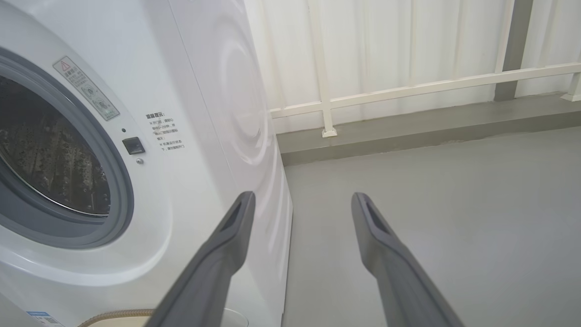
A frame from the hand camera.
The depth of the raised grey kerb at 426,125 is 115.1 cm.
Between the white railing at 329,130 and point 409,296, the nearer to the camera turns out to be point 409,296.
The range offset of point 363,53 beyond point 241,138 is 70.3 cm.
